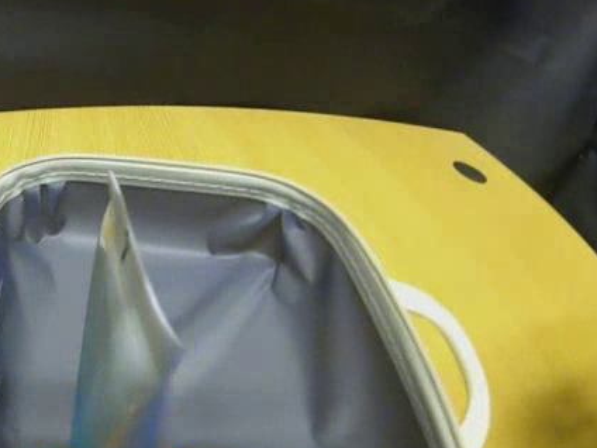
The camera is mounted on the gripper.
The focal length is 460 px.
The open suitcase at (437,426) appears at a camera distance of sixteen centimetres.
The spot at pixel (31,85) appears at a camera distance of forty-one centimetres.
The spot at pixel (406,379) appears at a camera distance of eighteen centimetres.
